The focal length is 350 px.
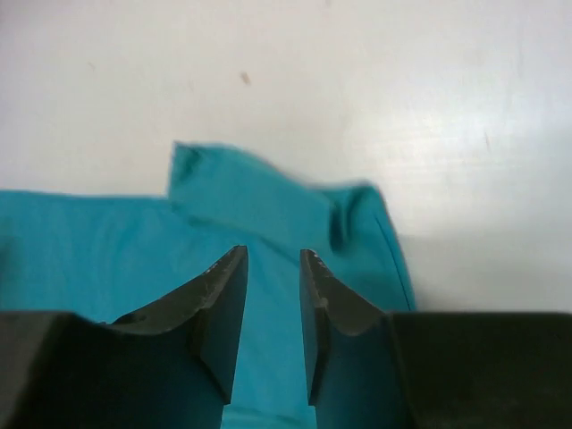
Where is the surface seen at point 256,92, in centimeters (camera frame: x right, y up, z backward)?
(-2.1, 9.0, -24.8)

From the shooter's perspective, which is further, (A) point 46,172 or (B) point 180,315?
(A) point 46,172

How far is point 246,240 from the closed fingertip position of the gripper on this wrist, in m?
0.100

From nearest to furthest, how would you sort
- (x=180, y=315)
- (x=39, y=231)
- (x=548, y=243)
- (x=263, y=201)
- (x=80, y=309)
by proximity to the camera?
(x=180, y=315) < (x=548, y=243) < (x=263, y=201) < (x=80, y=309) < (x=39, y=231)

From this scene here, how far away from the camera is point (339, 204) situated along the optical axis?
0.206 metres

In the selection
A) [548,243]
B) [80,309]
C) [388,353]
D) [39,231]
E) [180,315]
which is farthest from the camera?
[39,231]

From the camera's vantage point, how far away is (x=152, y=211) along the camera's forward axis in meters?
0.307

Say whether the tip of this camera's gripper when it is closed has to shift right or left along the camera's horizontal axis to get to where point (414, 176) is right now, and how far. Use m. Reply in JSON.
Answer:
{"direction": "right", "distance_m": 0.075}

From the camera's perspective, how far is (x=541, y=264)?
0.516ft

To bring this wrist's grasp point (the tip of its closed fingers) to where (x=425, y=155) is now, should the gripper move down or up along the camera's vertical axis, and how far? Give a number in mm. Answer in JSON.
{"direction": "up", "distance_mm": 51}

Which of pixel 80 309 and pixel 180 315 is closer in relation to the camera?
pixel 180 315

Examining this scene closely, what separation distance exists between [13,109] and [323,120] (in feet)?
1.631

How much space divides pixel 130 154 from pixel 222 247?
0.150 m

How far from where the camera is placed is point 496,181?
167 mm

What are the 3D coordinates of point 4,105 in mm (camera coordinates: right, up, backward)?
(-410, 167, -504)

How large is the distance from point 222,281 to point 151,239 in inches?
8.81

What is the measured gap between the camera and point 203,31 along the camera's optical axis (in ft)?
0.917

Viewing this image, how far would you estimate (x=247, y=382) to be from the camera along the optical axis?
0.246 meters

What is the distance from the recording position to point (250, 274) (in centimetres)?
24.5

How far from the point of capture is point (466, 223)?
0.174 metres

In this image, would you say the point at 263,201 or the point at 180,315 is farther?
the point at 263,201

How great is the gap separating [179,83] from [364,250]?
212mm

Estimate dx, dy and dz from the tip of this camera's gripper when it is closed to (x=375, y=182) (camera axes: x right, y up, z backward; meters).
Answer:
(0.057, 0.038, -0.051)

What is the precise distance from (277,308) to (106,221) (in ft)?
0.708

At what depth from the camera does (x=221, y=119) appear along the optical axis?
0.267 meters

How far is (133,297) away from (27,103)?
33.9cm

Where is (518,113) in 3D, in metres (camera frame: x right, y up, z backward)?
(0.109, 0.050, -0.163)
